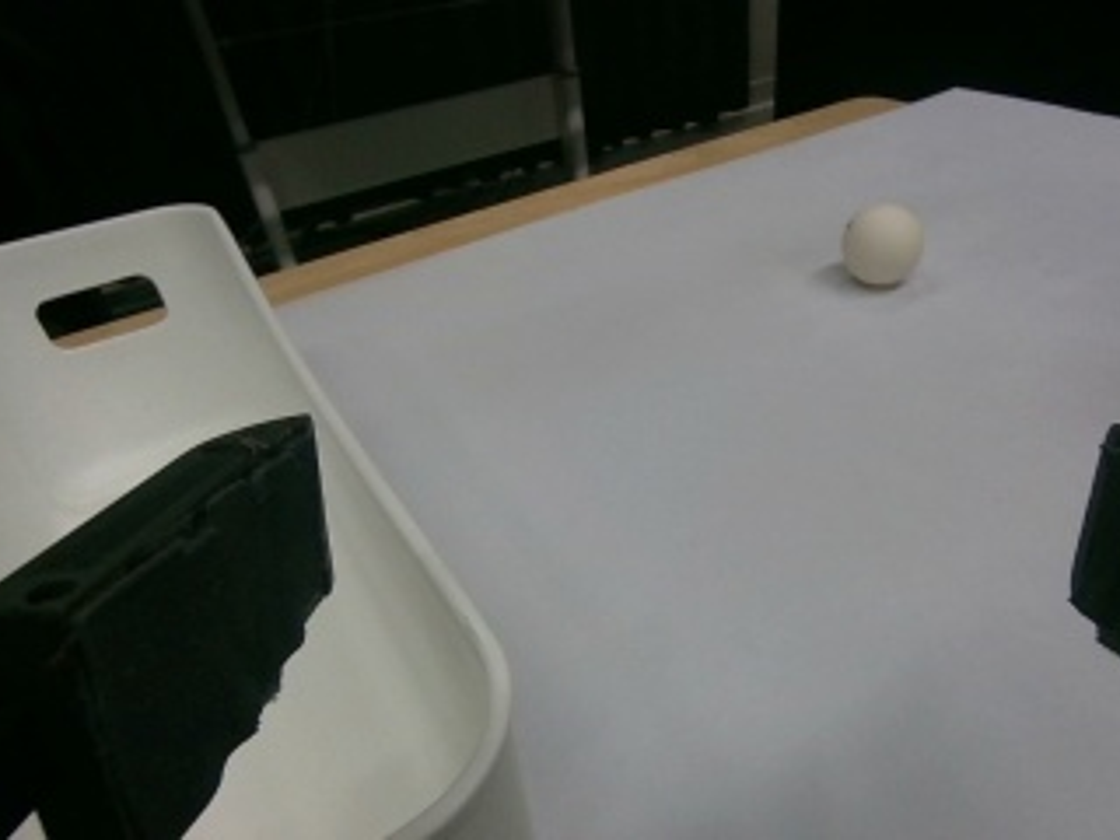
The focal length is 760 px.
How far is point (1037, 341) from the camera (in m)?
0.34
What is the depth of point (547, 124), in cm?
188.8
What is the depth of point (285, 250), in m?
1.62
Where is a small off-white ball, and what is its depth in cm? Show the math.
Pixel: (883, 232)
Endpoints: (883, 204), (883, 285)
Apparent span = 285 - 204 = 81 px
Physical span ~ 3.9 cm
Depth = focal length * physical span / apparent span = 760 * 3.9 / 81 = 36.6 cm
